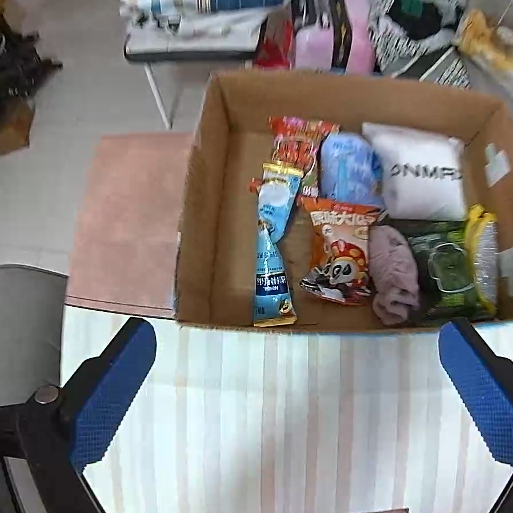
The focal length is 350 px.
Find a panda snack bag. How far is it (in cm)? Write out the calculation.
Pixel: (339, 273)
Edges: (331, 301), (340, 202)
Size in the image = √((340 - 331)² + (301 - 202)²) = 99 px
Actual size ≈ 10.2 cm
Distance from the camera = focal length · actual size / size in the image = 350 · 10.2 / 99 = 36.1 cm
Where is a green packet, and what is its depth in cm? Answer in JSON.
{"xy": [453, 253], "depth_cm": 34.3}
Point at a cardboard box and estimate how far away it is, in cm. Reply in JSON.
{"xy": [215, 268], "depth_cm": 37.2}
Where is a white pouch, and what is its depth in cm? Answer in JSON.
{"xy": [421, 163], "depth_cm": 35.5}
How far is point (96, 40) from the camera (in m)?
1.489
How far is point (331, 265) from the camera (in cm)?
34.3
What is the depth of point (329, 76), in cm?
34.2
